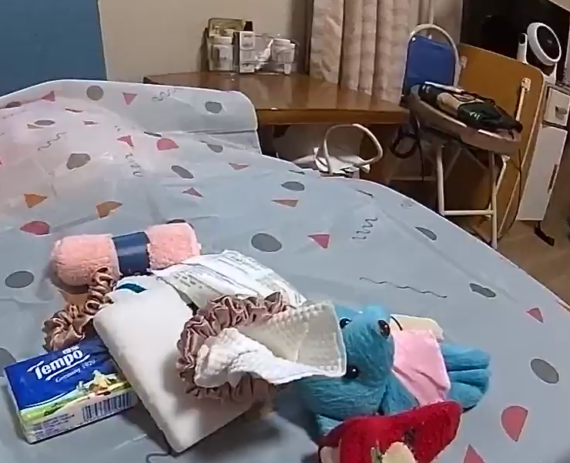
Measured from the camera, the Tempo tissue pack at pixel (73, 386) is 9.6 inches away.
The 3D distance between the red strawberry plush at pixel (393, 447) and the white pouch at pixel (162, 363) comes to 5.6 inches.
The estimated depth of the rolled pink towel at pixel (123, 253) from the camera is 14.9 inches.
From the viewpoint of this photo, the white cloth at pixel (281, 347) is 9.9 inches away.
